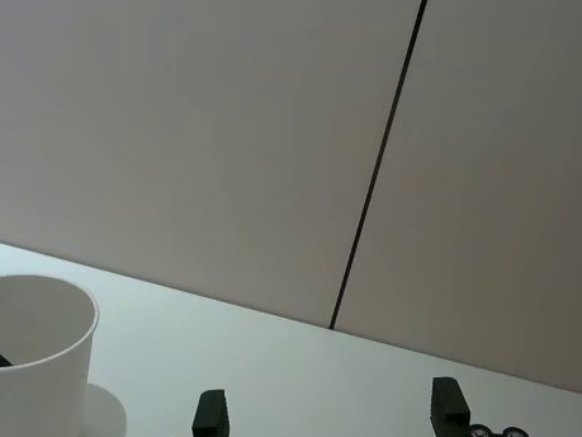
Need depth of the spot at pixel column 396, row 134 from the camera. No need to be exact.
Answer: Roughly 16 in.
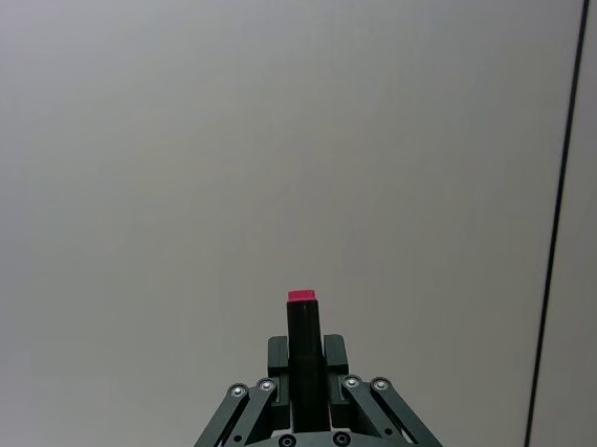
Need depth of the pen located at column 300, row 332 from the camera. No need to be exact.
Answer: Roughly 6 in.
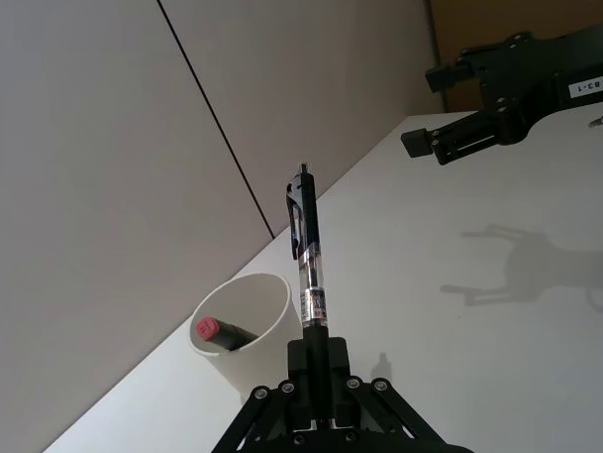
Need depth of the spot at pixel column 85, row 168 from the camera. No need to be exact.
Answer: Roughly 16 in.
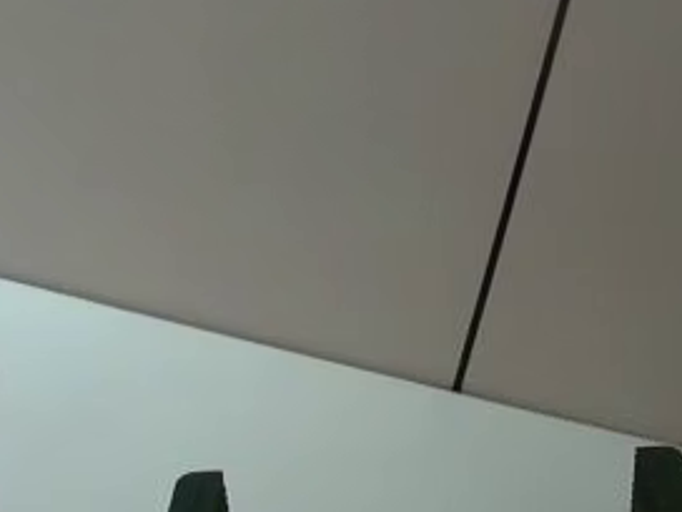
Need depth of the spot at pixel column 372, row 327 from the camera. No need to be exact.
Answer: Roughly 19 in.
